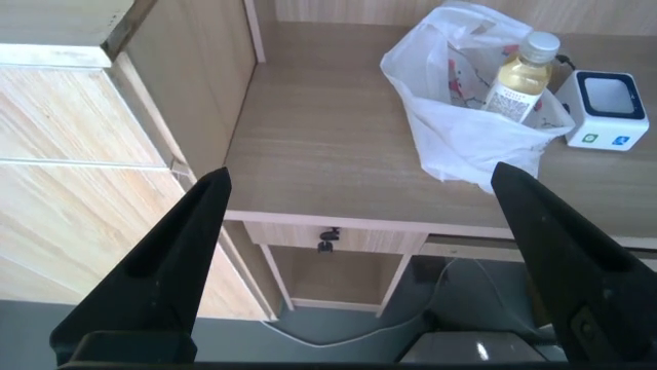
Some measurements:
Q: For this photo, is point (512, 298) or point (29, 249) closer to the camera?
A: Looks like point (29, 249).
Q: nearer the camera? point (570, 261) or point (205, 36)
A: Point (570, 261), I think.
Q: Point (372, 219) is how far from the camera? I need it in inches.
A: I'd say 17.9 inches.
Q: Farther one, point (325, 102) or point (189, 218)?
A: It's point (325, 102).
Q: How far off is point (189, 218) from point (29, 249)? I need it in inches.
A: About 27.8 inches apart.
